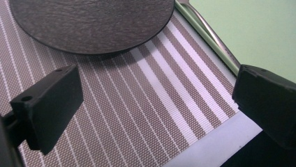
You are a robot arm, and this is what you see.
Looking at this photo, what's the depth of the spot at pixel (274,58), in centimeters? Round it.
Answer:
The camera is 21 centimeters from the spot at pixel (274,58).
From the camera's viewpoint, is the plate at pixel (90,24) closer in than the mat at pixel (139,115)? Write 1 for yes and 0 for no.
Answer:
0
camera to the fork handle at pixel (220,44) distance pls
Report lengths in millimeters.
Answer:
Depth: 207 millimeters.
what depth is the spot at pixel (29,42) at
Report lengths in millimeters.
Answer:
Its depth is about 179 millimeters.
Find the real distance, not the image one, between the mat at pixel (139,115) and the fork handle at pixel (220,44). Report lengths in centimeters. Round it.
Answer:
Around 15 centimeters, point to point.
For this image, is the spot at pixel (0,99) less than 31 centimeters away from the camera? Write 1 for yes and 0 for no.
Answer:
1
